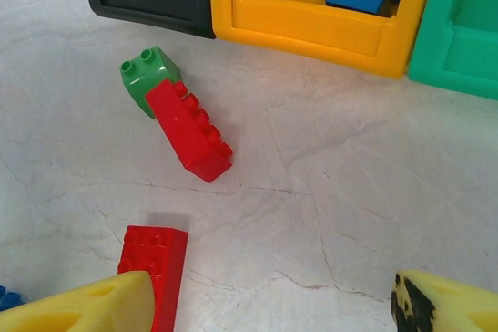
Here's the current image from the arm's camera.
Compared with the spot now at the image centre, does the green lego at [152, 67] slip out of the picture later or earlier when the camera turns left?
Answer: later
If a spotlight crossed the photo starting at the left edge, would it light the green lego at [152, 67] before or after lighting the centre?
Answer: before
